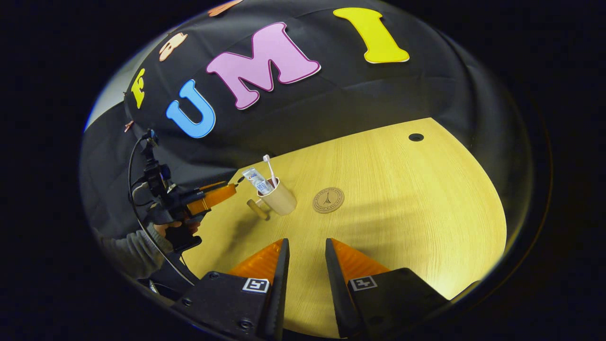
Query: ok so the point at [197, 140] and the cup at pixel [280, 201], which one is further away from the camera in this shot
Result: The point at [197, 140].
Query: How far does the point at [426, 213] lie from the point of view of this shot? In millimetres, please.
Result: 217 millimetres.
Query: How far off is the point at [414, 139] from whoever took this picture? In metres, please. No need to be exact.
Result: 0.39 metres.
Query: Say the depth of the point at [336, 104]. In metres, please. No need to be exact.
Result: 0.49 metres.
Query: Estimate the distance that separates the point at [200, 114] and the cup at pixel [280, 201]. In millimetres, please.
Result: 598 millimetres.
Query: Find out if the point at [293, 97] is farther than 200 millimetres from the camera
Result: Yes.
